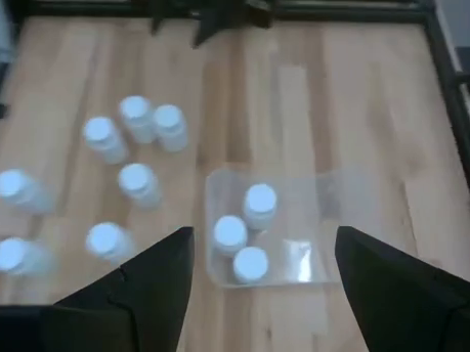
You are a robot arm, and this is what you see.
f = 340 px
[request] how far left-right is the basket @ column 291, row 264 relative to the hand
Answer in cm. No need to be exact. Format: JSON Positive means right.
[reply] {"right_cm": 7}
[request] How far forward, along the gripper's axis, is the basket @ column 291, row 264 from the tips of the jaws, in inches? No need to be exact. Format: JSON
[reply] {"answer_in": 11}
